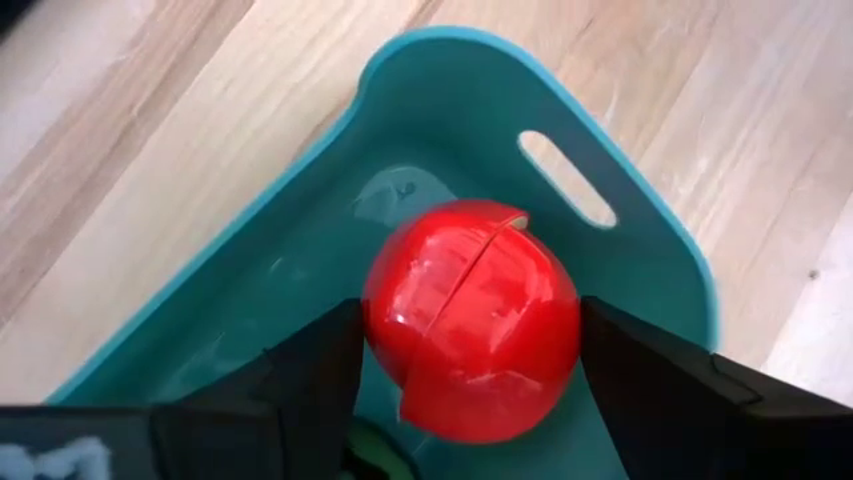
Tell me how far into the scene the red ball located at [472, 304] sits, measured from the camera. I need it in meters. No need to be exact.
0.08
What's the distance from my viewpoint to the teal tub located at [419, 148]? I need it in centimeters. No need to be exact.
13
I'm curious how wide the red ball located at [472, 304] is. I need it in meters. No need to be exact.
0.04
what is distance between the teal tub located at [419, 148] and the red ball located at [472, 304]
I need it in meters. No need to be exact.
0.07
